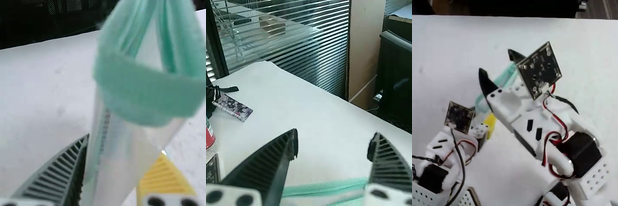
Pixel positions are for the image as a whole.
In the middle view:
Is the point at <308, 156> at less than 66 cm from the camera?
yes
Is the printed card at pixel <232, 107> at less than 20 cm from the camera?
no
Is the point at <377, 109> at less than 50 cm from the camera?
no
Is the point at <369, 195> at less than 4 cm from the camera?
no
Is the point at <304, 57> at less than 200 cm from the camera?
yes
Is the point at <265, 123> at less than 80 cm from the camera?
yes
